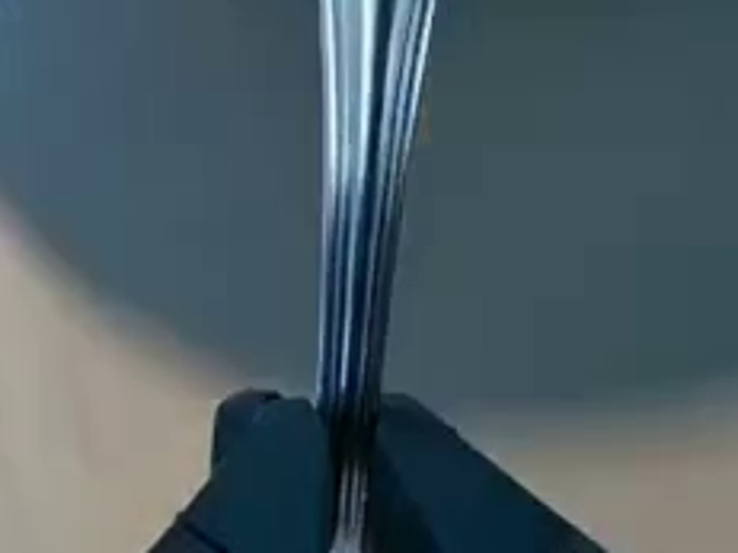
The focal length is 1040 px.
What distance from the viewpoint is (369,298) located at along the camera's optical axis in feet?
0.325

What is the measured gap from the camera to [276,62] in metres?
0.269

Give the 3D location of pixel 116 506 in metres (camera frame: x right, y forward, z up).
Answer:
(-0.069, 0.275, -0.062)

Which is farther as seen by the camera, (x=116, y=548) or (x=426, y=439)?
(x=116, y=548)

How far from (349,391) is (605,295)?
0.165 metres

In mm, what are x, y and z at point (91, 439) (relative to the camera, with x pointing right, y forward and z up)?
(-77, 277, -45)

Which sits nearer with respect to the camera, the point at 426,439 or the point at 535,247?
the point at 426,439

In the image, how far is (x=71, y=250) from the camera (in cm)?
28.1

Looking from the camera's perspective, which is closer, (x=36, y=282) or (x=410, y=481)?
(x=410, y=481)

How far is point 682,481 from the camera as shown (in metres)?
0.266

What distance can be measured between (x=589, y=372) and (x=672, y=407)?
0.025m

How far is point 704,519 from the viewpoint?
26.5 centimetres

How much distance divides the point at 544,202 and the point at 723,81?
4.7 cm

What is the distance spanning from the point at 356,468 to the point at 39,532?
0.697 feet

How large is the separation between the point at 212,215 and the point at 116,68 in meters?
0.052

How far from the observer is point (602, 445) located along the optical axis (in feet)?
0.878

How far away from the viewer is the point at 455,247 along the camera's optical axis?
10.32 inches

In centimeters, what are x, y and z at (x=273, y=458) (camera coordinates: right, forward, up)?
(-0.8, 8.7, -1.5)

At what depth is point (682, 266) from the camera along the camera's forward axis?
25.0 centimetres

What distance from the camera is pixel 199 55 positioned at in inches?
10.78

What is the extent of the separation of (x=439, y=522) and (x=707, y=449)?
203 mm
